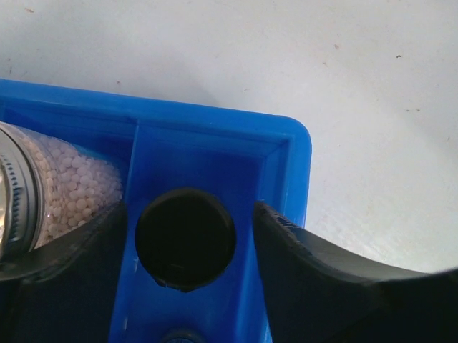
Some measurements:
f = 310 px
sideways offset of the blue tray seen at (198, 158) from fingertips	right by 0.6 centimeters
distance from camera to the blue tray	22.6 centimeters
